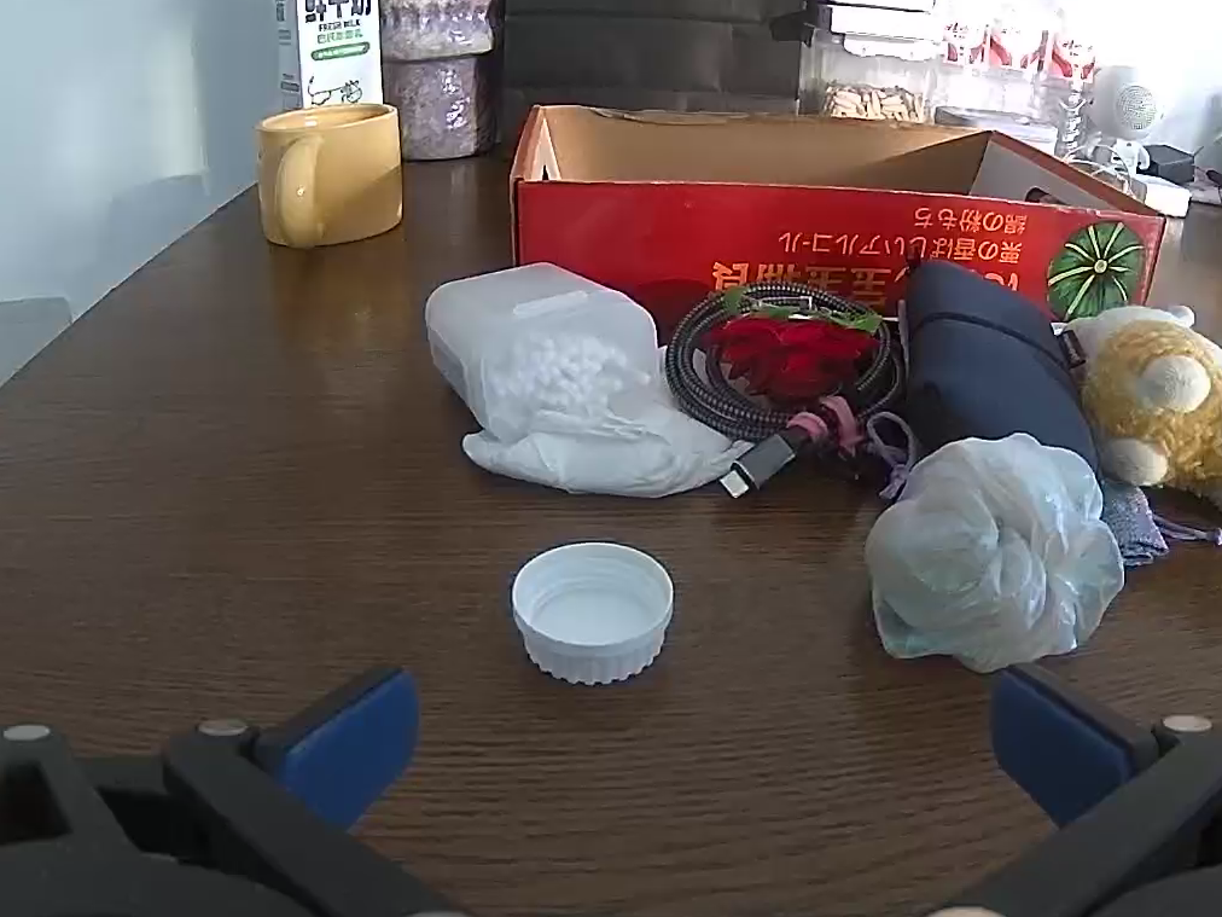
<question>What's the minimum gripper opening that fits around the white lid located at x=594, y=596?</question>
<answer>4.1 centimeters.</answer>
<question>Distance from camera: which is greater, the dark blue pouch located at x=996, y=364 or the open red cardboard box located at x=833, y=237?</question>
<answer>The open red cardboard box.</answer>
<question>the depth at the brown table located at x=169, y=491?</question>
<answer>28.3 centimeters.</answer>
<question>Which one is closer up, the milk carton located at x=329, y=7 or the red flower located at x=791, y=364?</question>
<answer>The red flower.</answer>
